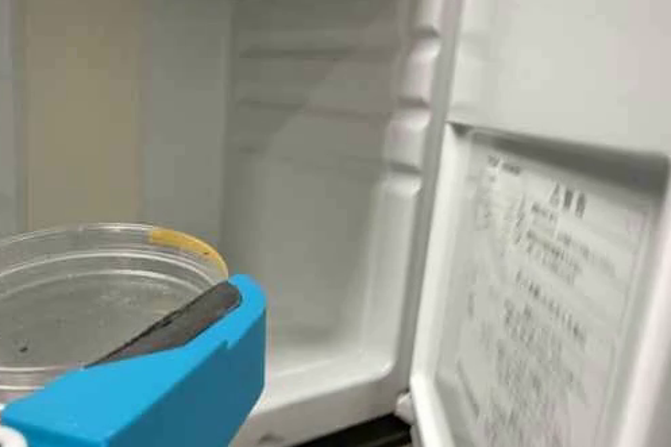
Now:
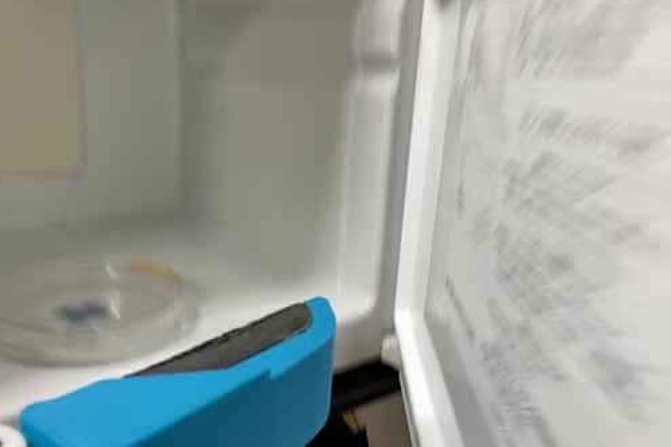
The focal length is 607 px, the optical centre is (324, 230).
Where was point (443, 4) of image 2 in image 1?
[458, 139]
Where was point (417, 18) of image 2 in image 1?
[437, 144]
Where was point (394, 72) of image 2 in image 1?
[418, 179]
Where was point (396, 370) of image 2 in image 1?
[408, 425]
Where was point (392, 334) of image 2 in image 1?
[406, 393]
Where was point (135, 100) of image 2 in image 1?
[187, 170]
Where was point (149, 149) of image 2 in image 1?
[196, 211]
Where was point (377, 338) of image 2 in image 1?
[393, 395]
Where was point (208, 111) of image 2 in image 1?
[251, 184]
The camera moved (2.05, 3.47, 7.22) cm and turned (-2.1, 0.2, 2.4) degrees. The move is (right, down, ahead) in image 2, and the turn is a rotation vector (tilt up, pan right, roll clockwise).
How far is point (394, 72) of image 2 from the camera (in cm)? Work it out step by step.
Match in image 1: (418, 179)
Lens distortion: small
With the camera's turn undone = (418, 179) rotated by (2.1, -0.2, -2.4) degrees = (414, 153)
Parallax in y = 153 − 72 = 81 px
Pixels from centre = 153 − 230 = -77 px
Depth = (focal length × move down − pixels from centre × move ahead) / parallax = (607 × 3.47 − (-77) × 7.22) / 81 = (2106.29 − (-555.94)) / 81 = 2662.23 / 81 = 32.9 cm
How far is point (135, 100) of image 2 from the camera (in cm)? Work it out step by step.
Match in image 1: (187, 170)
Lens distortion: small
With the camera's turn undone = (187, 170) rotated by (2.1, -0.2, -2.4) degrees = (181, 153)
Parallax in y = 153 − 100 = 53 px
Pixels from centre = 153 − 230 = -77 px
Depth = (focal length × move down − pixels from centre × move ahead) / parallax = (607 × 3.47 − (-77) × 7.22) / 53 = (2106.29 − (-555.94)) / 53 = 2662.23 / 53 = 50.2 cm
